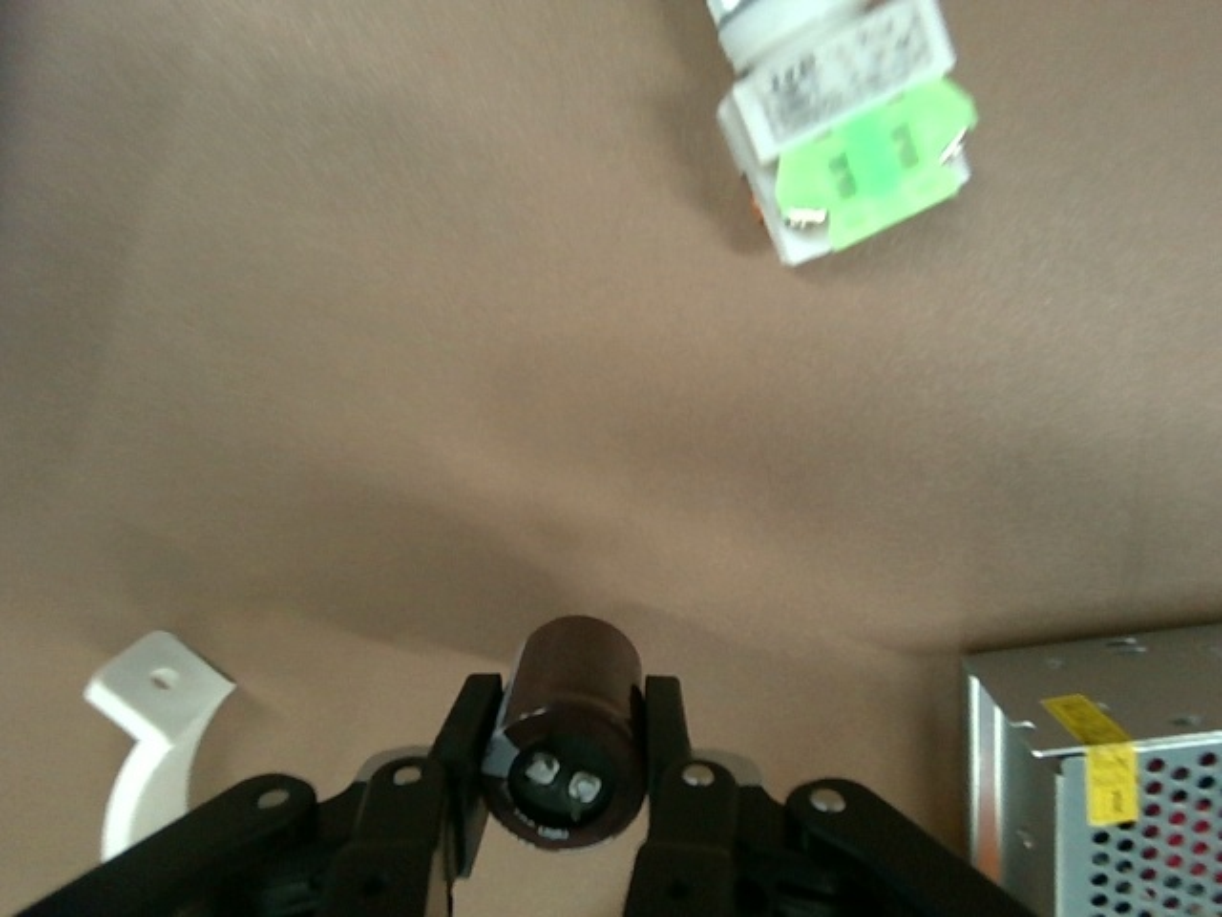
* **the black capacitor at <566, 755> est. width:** 2.7 cm
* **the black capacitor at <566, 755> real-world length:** 4.7 cm
